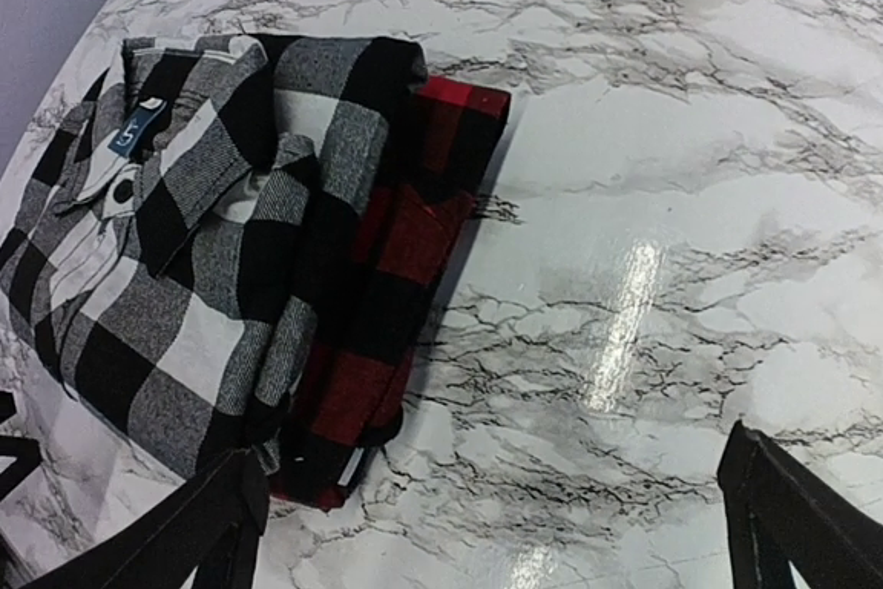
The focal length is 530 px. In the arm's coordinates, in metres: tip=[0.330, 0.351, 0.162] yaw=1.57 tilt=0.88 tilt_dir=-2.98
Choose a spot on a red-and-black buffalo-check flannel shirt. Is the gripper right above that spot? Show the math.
Red-and-black buffalo-check flannel shirt: pixel (345, 413)
Where the gripper would land: (541, 456)
Offset right in the image ≈ -0.073 m
Offset up in the image ≈ 0.018 m
Image right, in the arm's axes = (cos(yaw), sin(yaw)) = (cos(1.57), sin(1.57)) = (0.001, 1.000)
Image up, in the arm's axes = (-sin(yaw), cos(yaw)) = (-1.000, 0.001)
Move = offset right × image right + offset up × image up = -0.073 × (0.001, 1.000) + 0.018 × (-1.000, 0.001) = (-0.018, -0.073) m
Goal = tip + move = (0.330, 0.351) + (-0.018, -0.073) = (0.312, 0.278) m
Distance to move = √((-0.018)² + (-0.073)²) = 0.075 m
Lined up (within 0.02 m)? 0.075 ≥ 0.02, so no
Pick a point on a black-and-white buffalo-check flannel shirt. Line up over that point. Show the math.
Black-and-white buffalo-check flannel shirt: pixel (161, 269)
Where the gripper would land: (541, 456)
Offset right in the image ≈ -0.144 m
Offset up in the image ≈ 0.069 m
Image right, in the arm's axes = (cos(yaw), sin(yaw)) = (cos(1.57), sin(1.57)) = (0.001, 1.000)
Image up, in the arm's axes = (-sin(yaw), cos(yaw)) = (-1.000, 0.001)
Move = offset right × image right + offset up × image up = -0.144 × (0.001, 1.000) + 0.069 × (-1.000, 0.001) = (-0.069, -0.144) m
Goal = tip + move = (0.330, 0.351) + (-0.069, -0.144) = (0.261, 0.207) m
Distance to move = √((-0.069)² + (-0.144)²) = 0.160 m
Lined up before the move (within 0.02 m)? 0.160 ≥ 0.02, so no
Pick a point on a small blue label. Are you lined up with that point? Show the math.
Small blue label: pixel (124, 144)
Where the gripper would land: (541, 456)
Offset right in the image ≈ -0.186 m
Offset up in the image ≈ 0.133 m
Image right, in the arm's axes = (cos(yaw), sin(yaw)) = (cos(1.57), sin(1.57)) = (0.001, 1.000)
Image up, in the arm's axes = (-sin(yaw), cos(yaw)) = (-1.000, 0.001)
Move = offset right × image right + offset up × image up = -0.186 × (0.001, 1.000) + 0.133 × (-1.000, 0.001) = (-0.133, -0.186) m
Goal = tip + move = (0.330, 0.351) + (-0.133, -0.186) = (0.197, 0.165) m
Distance to move = √((-0.133)² + (-0.186)²) = 0.229 m
Lined up (within 0.02 m)? 0.229 ≥ 0.02, so no
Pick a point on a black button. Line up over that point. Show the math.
Black button: pixel (124, 190)
Where the gripper would land: (541, 456)
Offset right in the image ≈ -0.181 m
Offset up in the image ≈ 0.109 m
Image right, in the arm's axes = (cos(yaw), sin(yaw)) = (cos(1.57), sin(1.57)) = (0.001, 1.000)
Image up, in the arm's axes = (-sin(yaw), cos(yaw)) = (-1.000, 0.001)
Move = offset right × image right + offset up × image up = -0.181 × (0.001, 1.000) + 0.109 × (-1.000, 0.001) = (-0.109, -0.181) m
Goal = tip + move = (0.330, 0.351) + (-0.109, -0.181) = (0.221, 0.170) m
Distance to move = √((-0.109)² + (-0.181)²) = 0.211 m
Lined up before the move (within 0.02 m)? 0.211 ≥ 0.02, so no
